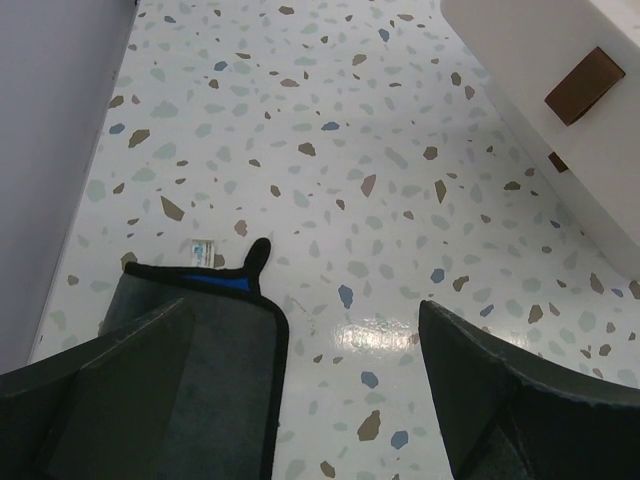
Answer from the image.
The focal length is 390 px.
In this image, which is closer: the spot at pixel (445, 462) or the spot at pixel (437, 173)?
Answer:
the spot at pixel (445, 462)
Which one is closer up, the spot at pixel (270, 89) or the spot at pixel (616, 72)?
Answer:
the spot at pixel (616, 72)
what is distance of the spot at pixel (475, 442) to the camera
(in cm)
Answer:
~9.4 cm
Find the depth of the spot at pixel (150, 105). (in cm)
Answer:
~41.0 cm
How far is the spot at pixel (445, 462) located from the spot at pixel (616, 72) (cm)?
Answer:
~28.9 cm
How far does the spot at pixel (254, 85) lie from the point of view of this shot (cm)?
Answer:
~43.0 cm
How far is the spot at pixel (270, 89) to the spot at pixel (437, 173) (cm)?
Answer:
~20.4 cm
Work out how far the spot at pixel (150, 105) is from the spot at pixel (254, 85). (in cm)
Answer:
~11.2 cm
